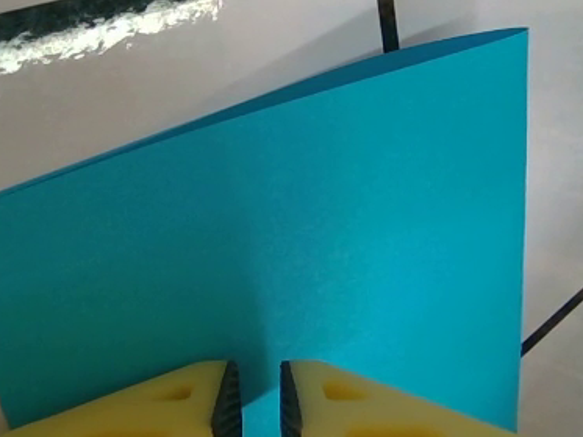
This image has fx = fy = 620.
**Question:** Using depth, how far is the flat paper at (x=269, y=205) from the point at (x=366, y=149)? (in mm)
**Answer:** 18

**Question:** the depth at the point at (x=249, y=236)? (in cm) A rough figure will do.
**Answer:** 9

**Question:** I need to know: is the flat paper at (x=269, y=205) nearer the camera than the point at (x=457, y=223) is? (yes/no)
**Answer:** yes

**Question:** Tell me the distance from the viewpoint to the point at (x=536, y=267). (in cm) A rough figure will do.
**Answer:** 15

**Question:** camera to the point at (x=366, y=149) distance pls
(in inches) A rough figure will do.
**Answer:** 4

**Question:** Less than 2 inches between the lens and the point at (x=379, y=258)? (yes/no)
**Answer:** no

